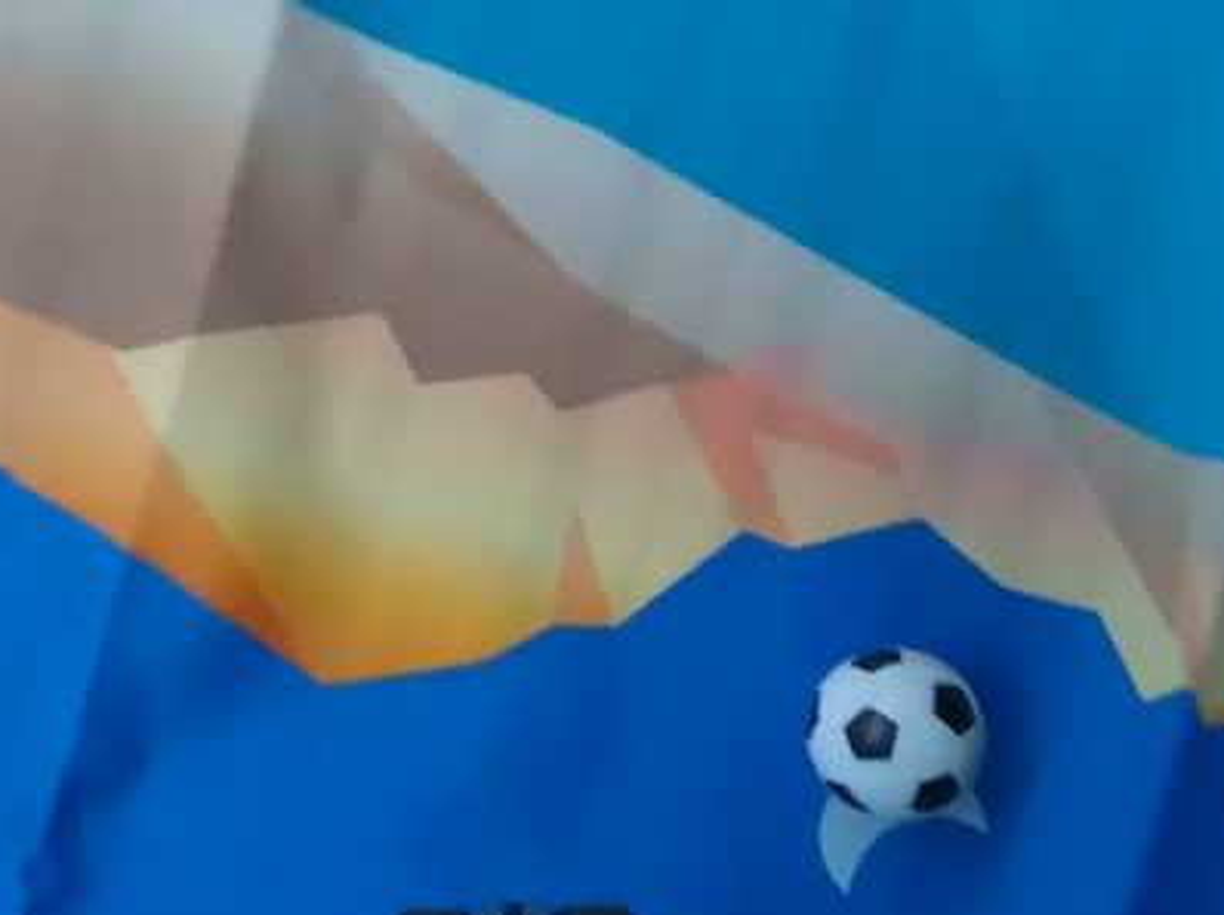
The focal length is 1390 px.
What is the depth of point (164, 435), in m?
0.31
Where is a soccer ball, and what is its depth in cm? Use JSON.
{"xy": [895, 713], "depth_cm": 27.4}
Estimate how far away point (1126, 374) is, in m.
0.30
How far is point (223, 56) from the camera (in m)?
0.31
